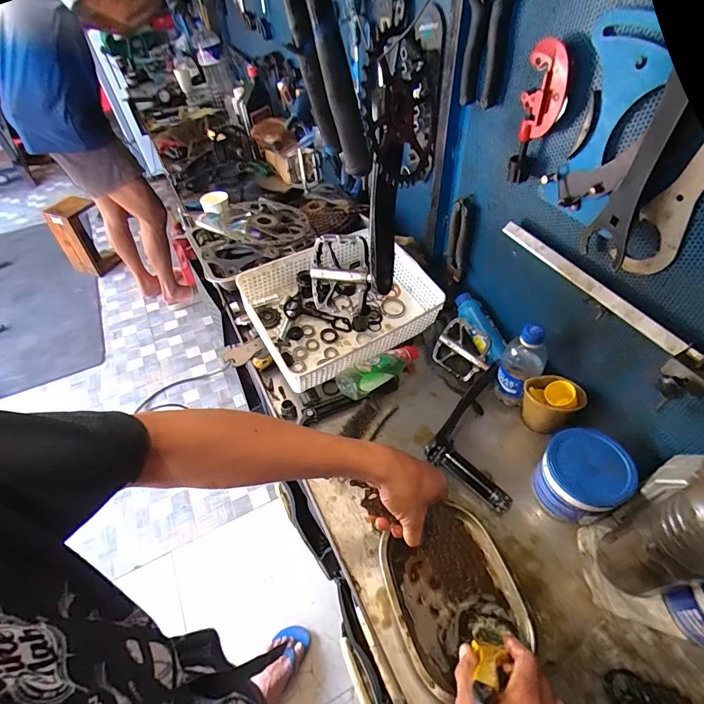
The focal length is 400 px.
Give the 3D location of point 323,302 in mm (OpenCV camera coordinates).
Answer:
(-39, -67, 544)

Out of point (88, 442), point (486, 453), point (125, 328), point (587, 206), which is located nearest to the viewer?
point (88, 442)

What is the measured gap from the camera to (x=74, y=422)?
1.013 ft

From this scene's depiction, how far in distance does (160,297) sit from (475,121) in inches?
81.06

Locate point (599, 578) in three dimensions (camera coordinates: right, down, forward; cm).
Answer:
(31.3, 28.7, 50.8)

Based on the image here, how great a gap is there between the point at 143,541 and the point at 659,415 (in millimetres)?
1508

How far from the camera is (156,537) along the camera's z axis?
1.384 metres

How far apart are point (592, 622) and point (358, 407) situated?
1.350ft

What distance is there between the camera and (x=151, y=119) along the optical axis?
1.741 metres

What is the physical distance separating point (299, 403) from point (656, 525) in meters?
0.508

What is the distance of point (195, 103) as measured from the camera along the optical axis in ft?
5.622

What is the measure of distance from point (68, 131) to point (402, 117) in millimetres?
1675

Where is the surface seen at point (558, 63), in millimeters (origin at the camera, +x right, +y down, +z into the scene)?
(218, -303, 423)

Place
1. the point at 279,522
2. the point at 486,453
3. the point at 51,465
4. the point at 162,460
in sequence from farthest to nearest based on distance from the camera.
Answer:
the point at 279,522, the point at 486,453, the point at 162,460, the point at 51,465

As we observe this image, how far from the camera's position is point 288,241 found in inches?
33.15

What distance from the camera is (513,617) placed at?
0.487 metres

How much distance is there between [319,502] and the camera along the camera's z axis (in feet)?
1.952

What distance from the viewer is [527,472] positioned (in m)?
0.643

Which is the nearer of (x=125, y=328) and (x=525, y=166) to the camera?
(x=525, y=166)

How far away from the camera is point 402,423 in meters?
0.687

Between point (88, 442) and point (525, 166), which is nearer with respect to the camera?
point (88, 442)

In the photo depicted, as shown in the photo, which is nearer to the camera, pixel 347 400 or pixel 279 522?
pixel 347 400

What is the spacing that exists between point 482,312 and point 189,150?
46.97 inches
